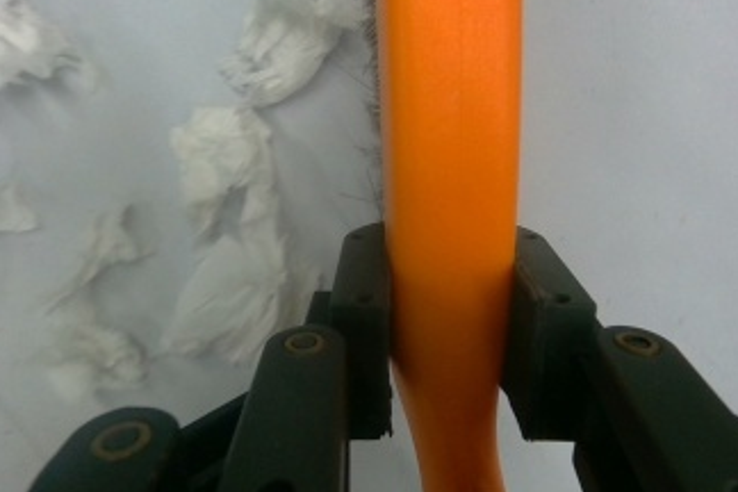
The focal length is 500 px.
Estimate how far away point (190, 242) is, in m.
0.159
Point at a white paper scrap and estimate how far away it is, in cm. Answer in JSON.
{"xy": [301, 17], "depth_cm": 14.9}
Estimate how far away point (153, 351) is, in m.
0.157
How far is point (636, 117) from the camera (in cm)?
17.0
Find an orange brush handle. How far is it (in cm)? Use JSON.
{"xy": [447, 14], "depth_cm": 7.5}
